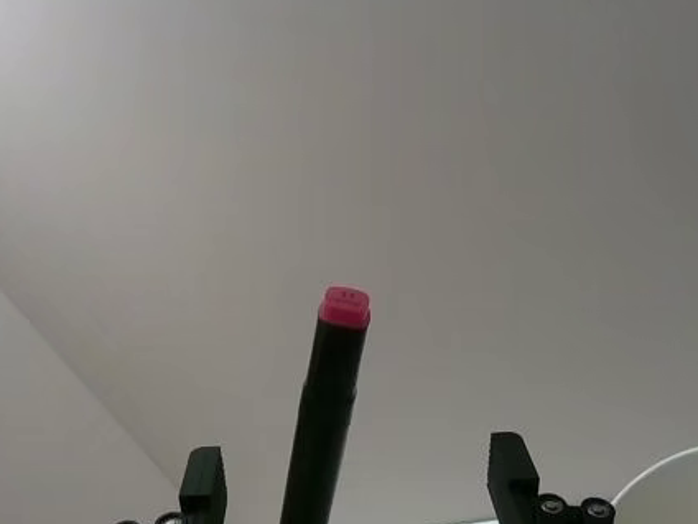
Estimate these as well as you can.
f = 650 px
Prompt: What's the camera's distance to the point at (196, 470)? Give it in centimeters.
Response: Around 16.5 centimeters.

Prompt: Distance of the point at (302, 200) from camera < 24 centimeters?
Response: Nope

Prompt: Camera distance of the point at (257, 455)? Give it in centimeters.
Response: The camera is 76.0 centimeters from the point at (257, 455).

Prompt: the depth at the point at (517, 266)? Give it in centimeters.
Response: Its depth is about 41.8 centimeters.

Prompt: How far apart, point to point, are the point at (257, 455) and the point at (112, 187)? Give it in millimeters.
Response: 353 millimeters

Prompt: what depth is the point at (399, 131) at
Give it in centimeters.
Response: It's roughly 41.2 centimeters from the lens.

